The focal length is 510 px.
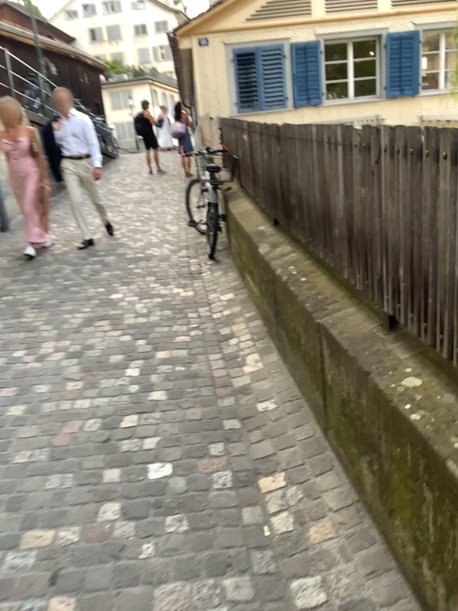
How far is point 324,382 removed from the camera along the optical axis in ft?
6.68

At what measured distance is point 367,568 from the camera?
1.59m

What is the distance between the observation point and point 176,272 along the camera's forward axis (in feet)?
15.6

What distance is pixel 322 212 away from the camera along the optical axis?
86.3 inches

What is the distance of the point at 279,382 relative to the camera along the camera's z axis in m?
2.70

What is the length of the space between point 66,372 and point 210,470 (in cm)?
128

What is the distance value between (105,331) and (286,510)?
82.0 inches

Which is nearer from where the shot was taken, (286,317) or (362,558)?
(362,558)

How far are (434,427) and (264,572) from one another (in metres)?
0.80

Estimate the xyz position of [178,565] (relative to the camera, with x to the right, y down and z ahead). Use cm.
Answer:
(-17, 87, 171)

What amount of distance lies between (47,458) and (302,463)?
112 centimetres

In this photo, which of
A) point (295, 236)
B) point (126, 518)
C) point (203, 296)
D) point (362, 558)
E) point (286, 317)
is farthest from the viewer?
point (203, 296)

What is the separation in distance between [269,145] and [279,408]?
62.6 inches

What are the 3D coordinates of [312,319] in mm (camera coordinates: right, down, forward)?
(335, 65, 2082)

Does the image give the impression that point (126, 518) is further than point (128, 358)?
No

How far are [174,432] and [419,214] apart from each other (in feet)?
5.11

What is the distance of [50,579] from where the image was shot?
1.68 metres

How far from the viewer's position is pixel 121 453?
2.29 meters

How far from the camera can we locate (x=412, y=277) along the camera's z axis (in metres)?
1.45

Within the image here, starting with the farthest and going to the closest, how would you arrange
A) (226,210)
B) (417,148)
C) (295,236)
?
(226,210)
(295,236)
(417,148)

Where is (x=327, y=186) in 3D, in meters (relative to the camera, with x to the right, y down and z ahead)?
(0.39, -0.48, 2.08)

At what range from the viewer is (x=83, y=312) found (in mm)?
3951

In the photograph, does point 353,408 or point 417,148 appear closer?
point 417,148
